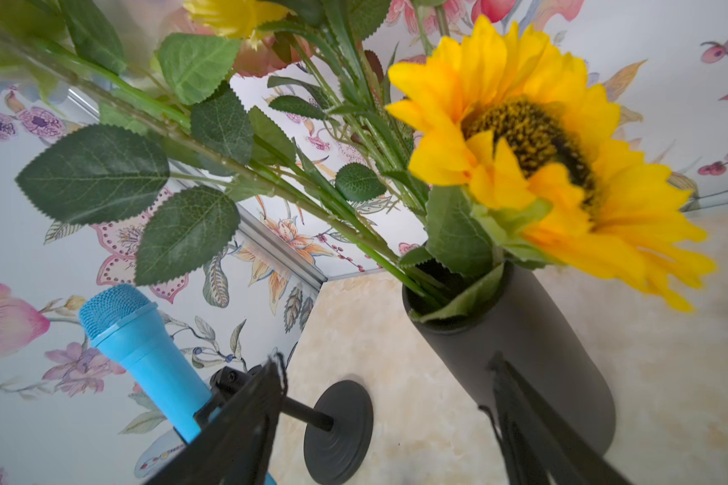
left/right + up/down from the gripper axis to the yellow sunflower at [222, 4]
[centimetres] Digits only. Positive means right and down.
(-5.5, -10.6)

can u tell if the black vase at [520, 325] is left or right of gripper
right

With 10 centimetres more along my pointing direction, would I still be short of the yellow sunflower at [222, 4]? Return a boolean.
False

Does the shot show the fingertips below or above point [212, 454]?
Above

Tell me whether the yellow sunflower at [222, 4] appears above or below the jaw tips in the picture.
Above

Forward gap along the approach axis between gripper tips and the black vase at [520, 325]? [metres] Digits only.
0.041

